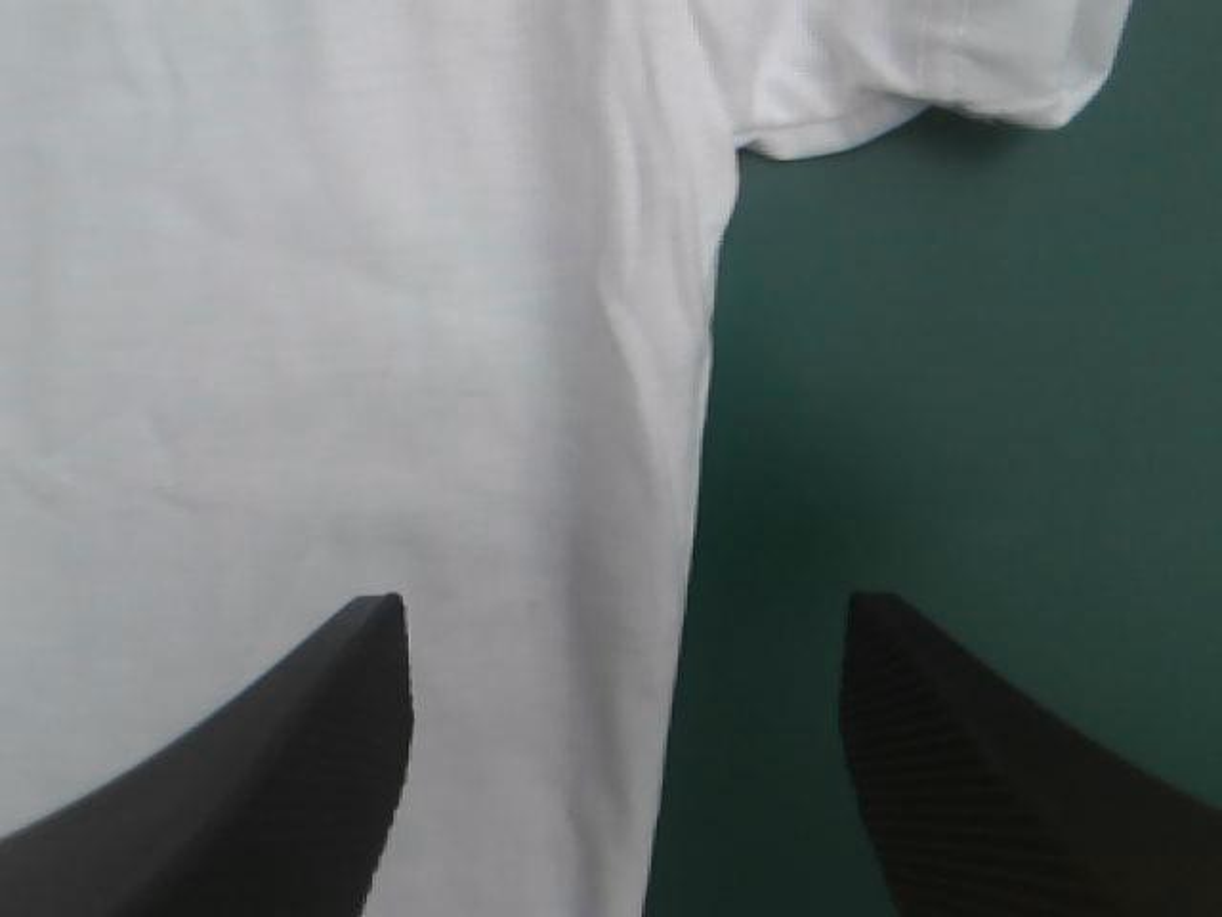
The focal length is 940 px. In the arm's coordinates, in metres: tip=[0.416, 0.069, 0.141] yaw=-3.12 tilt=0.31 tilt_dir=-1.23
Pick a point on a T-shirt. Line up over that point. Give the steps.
T-shirt: pixel (358, 268)
Going straight down, the gripper lands at: (646, 564)
Error right in the image ≈ -0.055 m
Error up in the image ≈ 0.054 m
Image right, in the arm's axes = (cos(yaw), sin(yaw)) = (cos(-3.12), sin(-3.12)) = (-1.000, -0.022)
Image up, in the arm's axes = (-sin(yaw), cos(yaw)) = (0.022, -1.000)
Move = error right × image right + error up × image up = -0.055 × (-1.000, -0.022) + 0.054 × (0.022, -1.000) = (0.056, -0.053) m
New position = tip + move = (0.416, 0.069) + (0.056, -0.053) = (0.472, 0.016) m
Length of the move = √(0.056² + (-0.053)²) = 0.077 m
Lined up before moving (within 0.02 m)? 0.077 ≥ 0.02, so no
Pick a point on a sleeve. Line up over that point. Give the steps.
Sleeve: pixel (812, 75)
Going straight down, the gripper lands at: (646, 564)
Error right in the image ≈ 0.028 m
Error up in the image ≈ 0.090 m
Image right, in the arm's axes = (cos(yaw), sin(yaw)) = (cos(-3.12), sin(-3.12)) = (-1.000, -0.022)
Image up, in the arm's axes = (-sin(yaw), cos(yaw)) = (0.022, -1.000)
Move = error right × image right + error up × image up = 0.028 × (-1.000, -0.022) + 0.090 × (0.022, -1.000) = (-0.026, -0.091) m
New position = tip + move = (0.416, 0.069) + (-0.026, -0.091) = (0.390, -0.022) m
Length of the move = √((-0.026)² + (-0.091)²) = 0.095 m
Lined up before moving (within 0.02 m)? 0.095 ≥ 0.02, so no
